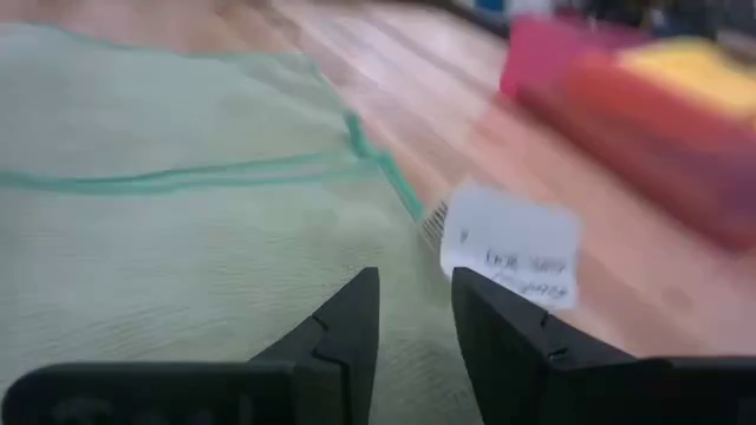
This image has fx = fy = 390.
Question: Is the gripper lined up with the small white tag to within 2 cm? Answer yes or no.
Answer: no

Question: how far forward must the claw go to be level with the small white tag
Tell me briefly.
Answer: 2.4 cm.

